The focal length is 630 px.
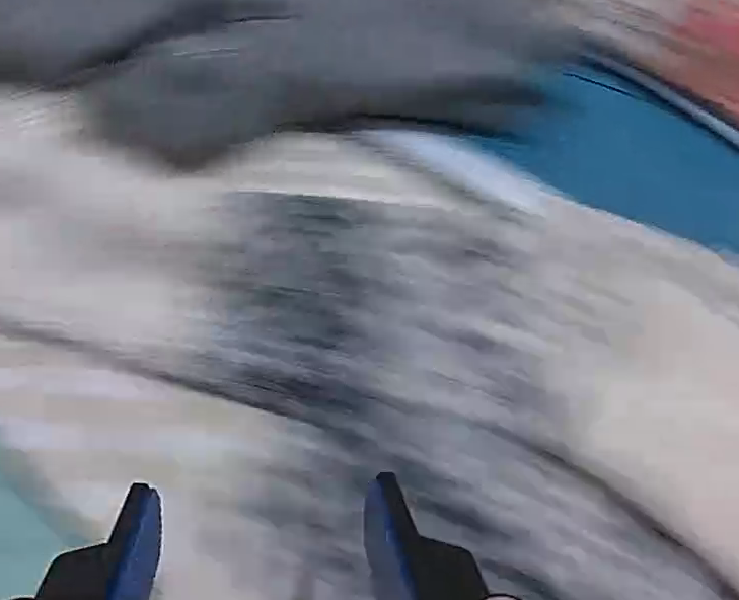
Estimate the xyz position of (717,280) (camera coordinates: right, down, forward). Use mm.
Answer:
(211, -15, 335)

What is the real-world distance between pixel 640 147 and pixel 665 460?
29.4cm

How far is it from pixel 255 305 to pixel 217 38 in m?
0.188

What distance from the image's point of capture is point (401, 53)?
1.245 feet

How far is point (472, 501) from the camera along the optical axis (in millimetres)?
222

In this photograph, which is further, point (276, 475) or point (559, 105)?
point (559, 105)

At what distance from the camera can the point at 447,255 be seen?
0.320 metres

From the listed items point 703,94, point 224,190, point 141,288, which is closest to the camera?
point 141,288

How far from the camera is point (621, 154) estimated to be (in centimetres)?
44.3

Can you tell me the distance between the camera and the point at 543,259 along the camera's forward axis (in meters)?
0.335

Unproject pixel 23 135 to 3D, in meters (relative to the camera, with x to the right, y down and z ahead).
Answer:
(-0.206, -0.105, 0.330)

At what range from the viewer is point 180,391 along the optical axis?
0.765 feet

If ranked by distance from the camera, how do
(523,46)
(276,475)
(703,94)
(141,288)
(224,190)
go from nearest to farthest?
(276,475), (141,288), (224,190), (523,46), (703,94)

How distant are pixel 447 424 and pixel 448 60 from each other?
248 millimetres

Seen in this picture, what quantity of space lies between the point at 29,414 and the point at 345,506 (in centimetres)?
12.6

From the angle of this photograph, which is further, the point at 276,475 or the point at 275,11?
the point at 275,11

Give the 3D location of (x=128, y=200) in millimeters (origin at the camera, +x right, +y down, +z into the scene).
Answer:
(-123, -53, 304)

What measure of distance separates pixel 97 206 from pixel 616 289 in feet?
0.924

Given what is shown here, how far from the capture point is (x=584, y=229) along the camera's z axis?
1.195 ft

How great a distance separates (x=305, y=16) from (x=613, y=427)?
0.295 metres

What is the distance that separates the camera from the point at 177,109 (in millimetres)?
335

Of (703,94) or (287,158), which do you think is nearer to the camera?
(287,158)

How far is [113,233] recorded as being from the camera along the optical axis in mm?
285
